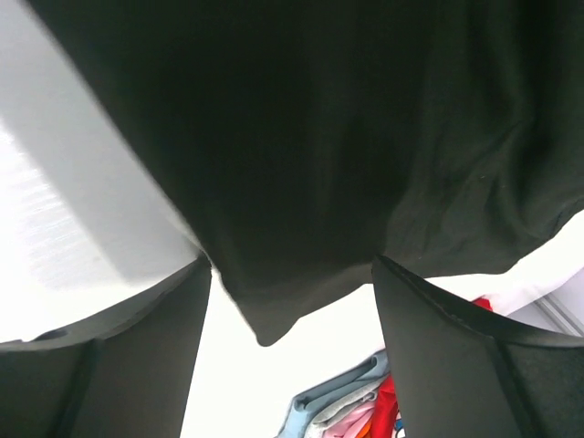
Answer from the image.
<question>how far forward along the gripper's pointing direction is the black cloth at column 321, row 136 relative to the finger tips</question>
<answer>For the fingertips to be even with the black cloth at column 321, row 136, the arm must advance 5 mm.</answer>
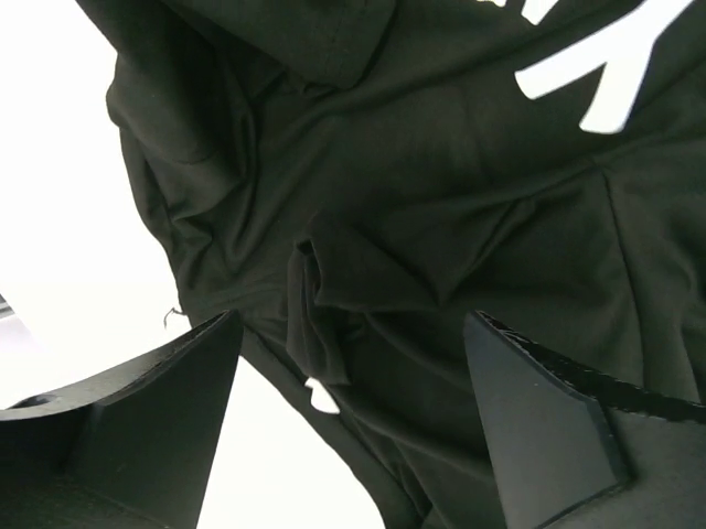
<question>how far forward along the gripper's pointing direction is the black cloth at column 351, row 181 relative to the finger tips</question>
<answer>For the fingertips to be even with the black cloth at column 351, row 181, the arm must advance 72 mm.</answer>
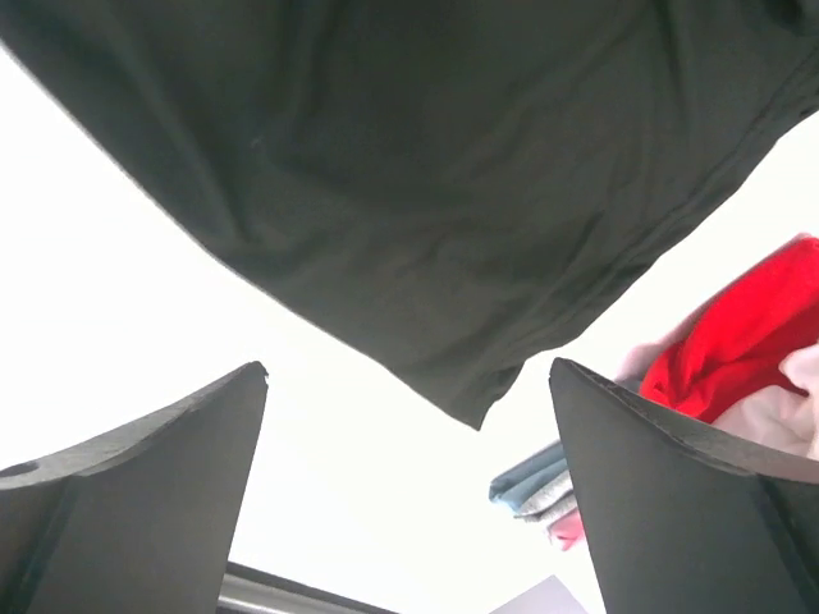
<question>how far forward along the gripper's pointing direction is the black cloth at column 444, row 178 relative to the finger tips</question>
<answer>For the fingertips to be even with the black cloth at column 444, row 178, the arm must advance 99 mm.</answer>
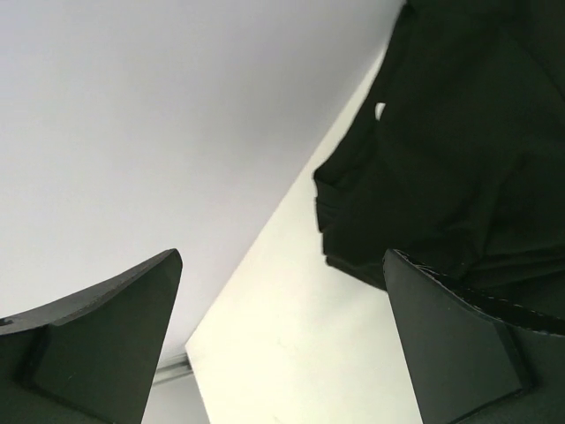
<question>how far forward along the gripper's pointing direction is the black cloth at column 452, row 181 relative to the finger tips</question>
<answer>For the fingertips to be even with the black cloth at column 452, row 181, the arm must advance 76 mm.</answer>
